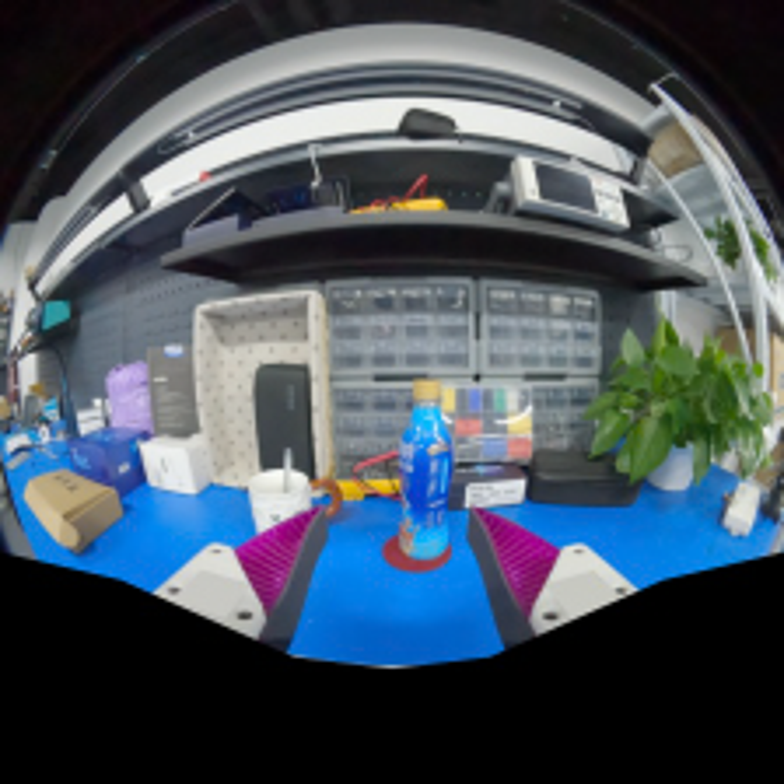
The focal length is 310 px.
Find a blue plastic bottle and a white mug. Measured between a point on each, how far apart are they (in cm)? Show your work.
Blue plastic bottle: pixel (425, 446), depth ~ 29.9 cm
White mug: pixel (271, 505), depth ~ 31.8 cm
Difference across the image ~ 19.1 cm
Depth difference = 31.8 - 29.9 = 1.9 cm
Distance = sqrt(difference across the image**2 + depth difference**2) = sqrt(19.1**2 + 1.9**2) = 19.2 cm
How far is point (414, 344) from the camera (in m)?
0.548
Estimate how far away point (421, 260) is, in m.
0.652
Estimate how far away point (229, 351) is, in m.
0.550
